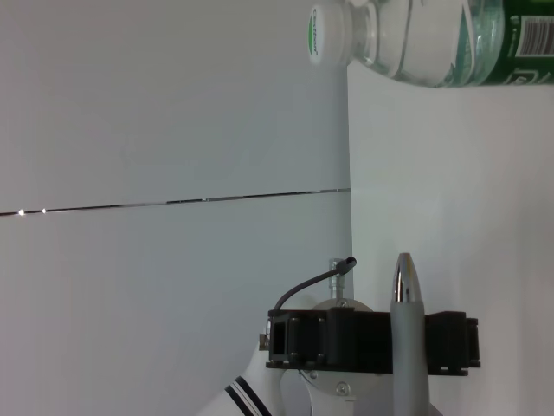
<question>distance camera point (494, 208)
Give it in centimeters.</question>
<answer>43.3 centimeters</answer>
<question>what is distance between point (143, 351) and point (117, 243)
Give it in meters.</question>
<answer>0.163 meters</answer>
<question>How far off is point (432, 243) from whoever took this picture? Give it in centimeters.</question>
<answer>54.2 centimeters</answer>
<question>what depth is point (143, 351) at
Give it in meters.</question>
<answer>0.764 meters</answer>
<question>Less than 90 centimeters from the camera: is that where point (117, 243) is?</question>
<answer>yes</answer>
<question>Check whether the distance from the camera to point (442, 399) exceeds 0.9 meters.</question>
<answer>no</answer>
